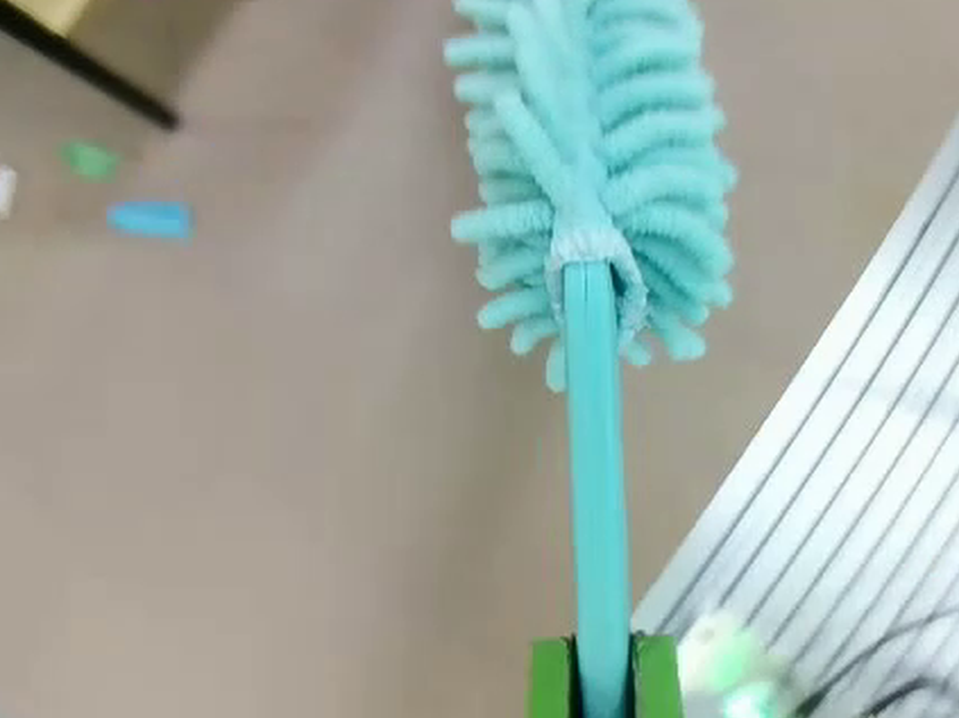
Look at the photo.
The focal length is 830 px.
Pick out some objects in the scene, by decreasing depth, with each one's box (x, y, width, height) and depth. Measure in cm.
blue plastic piece: [107, 202, 86, 38]; 43.7 cm
green plastic piece: [63, 140, 57, 41]; 42.9 cm

